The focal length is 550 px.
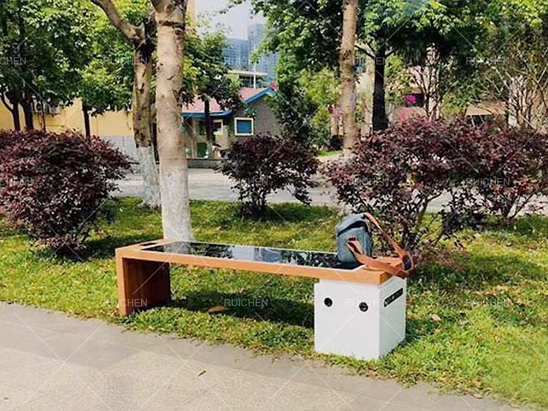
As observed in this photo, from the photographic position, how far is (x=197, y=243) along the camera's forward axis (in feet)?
14.5

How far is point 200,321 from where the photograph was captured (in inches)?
160

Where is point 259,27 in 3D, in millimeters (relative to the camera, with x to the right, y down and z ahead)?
(-358, -4531, 13971)

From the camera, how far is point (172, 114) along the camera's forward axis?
5.36 metres

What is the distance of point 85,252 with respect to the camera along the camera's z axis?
20.4 ft

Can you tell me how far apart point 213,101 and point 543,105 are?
1638 centimetres

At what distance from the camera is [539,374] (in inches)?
119

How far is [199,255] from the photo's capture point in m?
3.93

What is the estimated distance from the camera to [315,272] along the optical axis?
131 inches

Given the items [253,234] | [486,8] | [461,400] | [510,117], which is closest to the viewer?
[461,400]

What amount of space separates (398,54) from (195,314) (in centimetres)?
1043

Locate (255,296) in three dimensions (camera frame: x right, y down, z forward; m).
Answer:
(-0.16, 0.77, 4.62)

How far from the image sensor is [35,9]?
37.5ft

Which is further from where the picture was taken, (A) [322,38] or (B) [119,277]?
(A) [322,38]

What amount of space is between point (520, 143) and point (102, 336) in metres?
4.91

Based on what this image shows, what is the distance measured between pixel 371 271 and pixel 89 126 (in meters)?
24.0

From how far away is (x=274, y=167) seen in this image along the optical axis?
8025 mm

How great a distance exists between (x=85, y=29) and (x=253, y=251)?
10.7 meters

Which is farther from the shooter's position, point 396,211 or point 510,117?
point 510,117

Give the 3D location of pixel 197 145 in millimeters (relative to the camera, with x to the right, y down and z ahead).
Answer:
(-4055, -3167, 28965)

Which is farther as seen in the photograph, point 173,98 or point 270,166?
point 270,166

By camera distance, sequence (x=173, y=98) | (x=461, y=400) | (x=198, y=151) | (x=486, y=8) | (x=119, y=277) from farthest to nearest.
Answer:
(x=198, y=151)
(x=486, y=8)
(x=173, y=98)
(x=119, y=277)
(x=461, y=400)

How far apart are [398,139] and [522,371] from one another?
2.03m
